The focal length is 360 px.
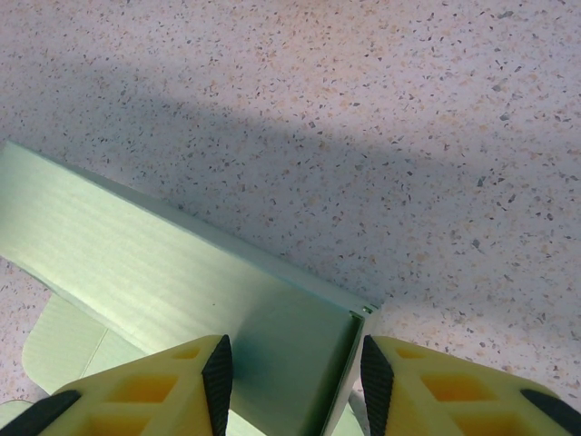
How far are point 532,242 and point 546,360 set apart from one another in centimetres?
5.2

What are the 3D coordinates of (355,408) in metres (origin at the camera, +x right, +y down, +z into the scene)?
(0.031, 0.091, 0.172)

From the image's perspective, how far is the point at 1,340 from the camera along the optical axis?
0.251 meters

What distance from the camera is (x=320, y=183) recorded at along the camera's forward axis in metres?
0.204

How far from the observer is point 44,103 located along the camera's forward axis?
29.1 cm

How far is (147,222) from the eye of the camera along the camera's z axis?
4.29 inches

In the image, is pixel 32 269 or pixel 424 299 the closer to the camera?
pixel 32 269

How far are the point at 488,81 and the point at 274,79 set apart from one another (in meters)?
0.124

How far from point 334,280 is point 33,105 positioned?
290 mm

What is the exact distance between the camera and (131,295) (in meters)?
0.105

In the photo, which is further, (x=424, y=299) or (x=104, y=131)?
(x=104, y=131)

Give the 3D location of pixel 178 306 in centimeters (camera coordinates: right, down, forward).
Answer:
(-3.2, 2.4, 10.0)

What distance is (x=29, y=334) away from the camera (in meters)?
0.244

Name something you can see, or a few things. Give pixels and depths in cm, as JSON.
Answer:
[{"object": "box", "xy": [136, 263], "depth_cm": 10.7}]

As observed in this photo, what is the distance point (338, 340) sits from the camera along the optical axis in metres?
0.086

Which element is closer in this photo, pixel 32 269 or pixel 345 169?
pixel 32 269

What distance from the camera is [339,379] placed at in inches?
3.41

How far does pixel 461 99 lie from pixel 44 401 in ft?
0.690
